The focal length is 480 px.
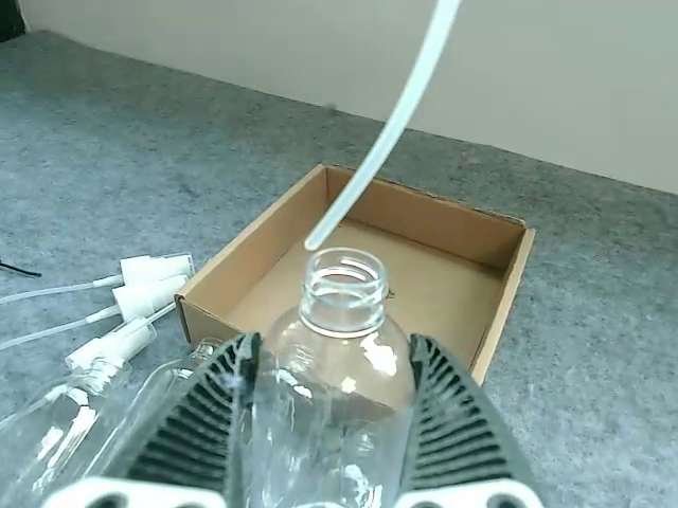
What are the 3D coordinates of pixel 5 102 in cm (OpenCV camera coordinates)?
(-35.1, -15.5, 48.4)

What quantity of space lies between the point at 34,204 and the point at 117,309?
0.472 feet

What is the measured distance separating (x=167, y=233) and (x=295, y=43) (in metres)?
0.252

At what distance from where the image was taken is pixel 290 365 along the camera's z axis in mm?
111

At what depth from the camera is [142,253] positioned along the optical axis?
12.84 inches

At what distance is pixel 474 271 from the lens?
323 millimetres

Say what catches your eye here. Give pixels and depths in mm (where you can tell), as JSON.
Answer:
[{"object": "clear bottle", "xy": [339, 372]}, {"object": "cardboard box", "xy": [424, 265], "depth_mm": 327}]

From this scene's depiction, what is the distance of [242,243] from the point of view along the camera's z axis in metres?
0.274

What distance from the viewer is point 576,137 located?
16.43 inches

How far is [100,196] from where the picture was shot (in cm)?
37.3

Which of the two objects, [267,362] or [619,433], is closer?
[267,362]

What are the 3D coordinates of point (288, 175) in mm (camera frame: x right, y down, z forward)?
(-53, -68, 405)

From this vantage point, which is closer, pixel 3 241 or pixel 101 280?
pixel 101 280

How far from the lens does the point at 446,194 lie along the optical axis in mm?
395

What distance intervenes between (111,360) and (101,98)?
36.2 cm

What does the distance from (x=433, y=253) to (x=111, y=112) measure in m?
0.356

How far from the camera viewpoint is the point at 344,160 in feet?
1.401

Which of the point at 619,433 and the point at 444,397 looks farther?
the point at 619,433
